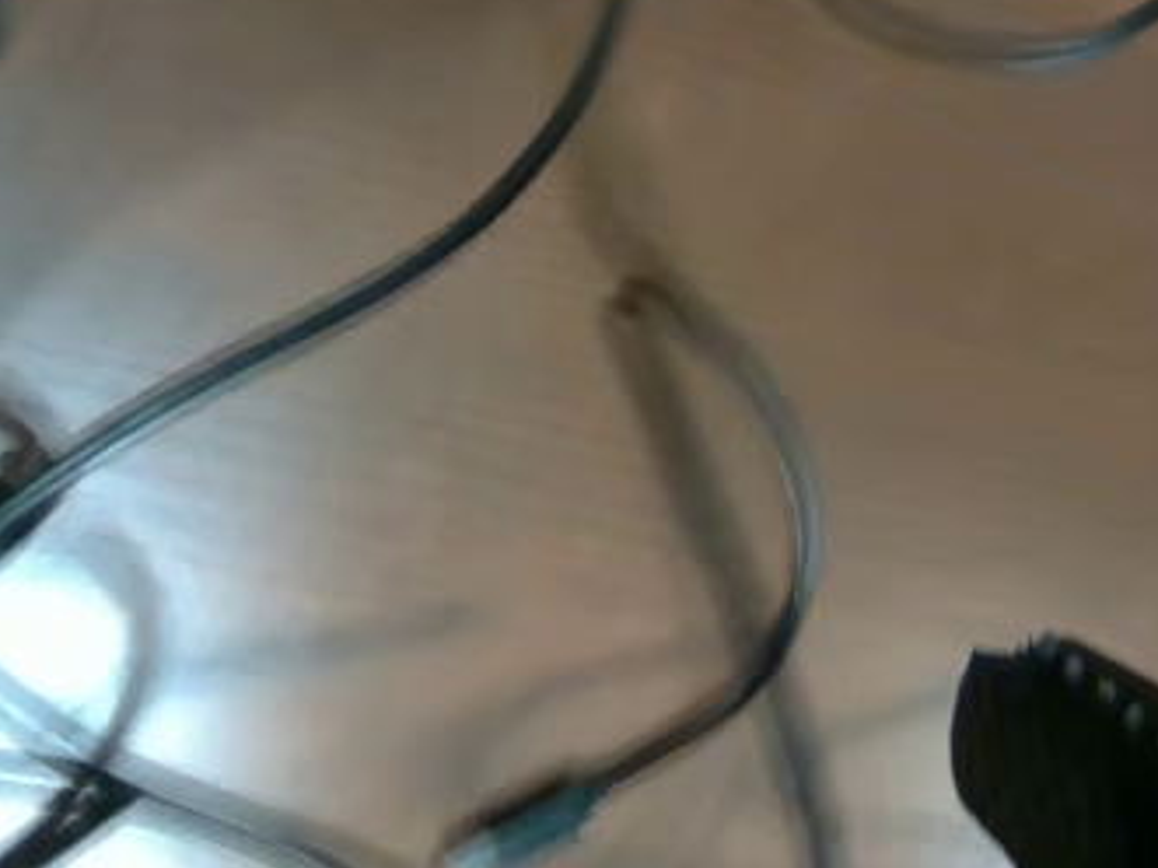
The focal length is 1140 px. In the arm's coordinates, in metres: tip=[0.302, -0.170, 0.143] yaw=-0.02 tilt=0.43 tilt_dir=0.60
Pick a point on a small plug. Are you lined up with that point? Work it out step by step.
Small plug: pixel (519, 827)
Where the gripper would land: (188, 312)
Gap right in the picture: about 0.080 m
Gap up in the picture: about -0.143 m
Picture right, in the arm's axes = (cos(yaw), sin(yaw)) = (cos(-0.02), sin(-0.02)) = (1.000, -0.020)
Picture up, in the arm's axes = (-sin(yaw), cos(yaw)) = (0.020, 1.000)
Move = gap right * picture right + gap up * picture up = 0.080 * (1.000, -0.020) + (-0.143) * (0.020, 1.000) = (0.077, -0.145) m
Goal = tip + move = (0.302, -0.170) + (0.077, -0.145) = (0.379, -0.315) m
Length of the move = sqrt(0.077^2 + (-0.145)^2) = 0.164 m
Lined up (within 0.02 m)? 0.164 >= 0.02, so no
